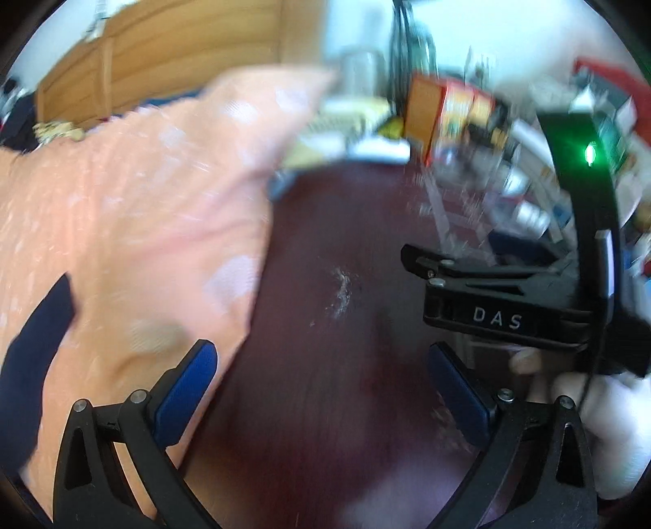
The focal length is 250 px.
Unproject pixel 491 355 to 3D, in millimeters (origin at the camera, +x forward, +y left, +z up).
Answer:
(125, -106, -51)

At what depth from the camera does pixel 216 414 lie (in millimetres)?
111

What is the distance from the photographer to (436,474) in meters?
0.091

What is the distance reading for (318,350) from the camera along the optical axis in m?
0.138

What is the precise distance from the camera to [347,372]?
0.131m

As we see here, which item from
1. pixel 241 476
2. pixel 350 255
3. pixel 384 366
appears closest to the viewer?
pixel 241 476

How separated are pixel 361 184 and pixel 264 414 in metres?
0.221

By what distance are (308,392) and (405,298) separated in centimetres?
8.7

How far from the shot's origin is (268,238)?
0.627ft

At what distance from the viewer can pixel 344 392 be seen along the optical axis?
124 mm

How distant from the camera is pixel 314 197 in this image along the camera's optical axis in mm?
227

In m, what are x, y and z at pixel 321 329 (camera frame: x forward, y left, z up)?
(0.146, 0.000, -0.033)

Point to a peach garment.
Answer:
[134,204]

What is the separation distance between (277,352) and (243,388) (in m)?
0.029

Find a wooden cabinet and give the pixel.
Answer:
[171, 53]

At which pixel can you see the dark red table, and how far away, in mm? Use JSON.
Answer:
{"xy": [326, 366], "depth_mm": 132}

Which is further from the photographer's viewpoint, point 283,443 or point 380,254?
point 380,254

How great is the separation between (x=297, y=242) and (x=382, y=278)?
0.224 feet

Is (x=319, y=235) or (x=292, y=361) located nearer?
(x=292, y=361)

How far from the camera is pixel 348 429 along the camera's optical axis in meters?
0.111
